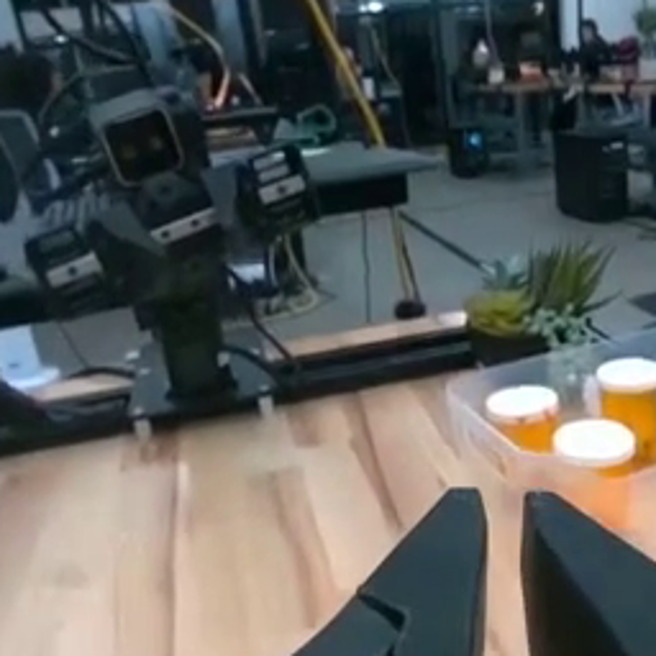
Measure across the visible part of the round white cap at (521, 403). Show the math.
Real size: about 4.5 cm
Edges: (485, 403), (557, 403)
Size in the image = 557 - 485 = 72 px
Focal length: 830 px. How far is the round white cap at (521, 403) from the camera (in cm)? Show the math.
Distance from the camera = focal length * real size / size in the image = 830 * 4.5 / 72 = 51.9 cm
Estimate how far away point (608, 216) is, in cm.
526.7
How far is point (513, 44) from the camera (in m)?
5.660
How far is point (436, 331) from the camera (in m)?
0.838
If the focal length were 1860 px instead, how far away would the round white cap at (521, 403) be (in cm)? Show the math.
Distance from the camera = focal length * real size / size in the image = 1860 * 4.5 / 72 = 116.2 cm
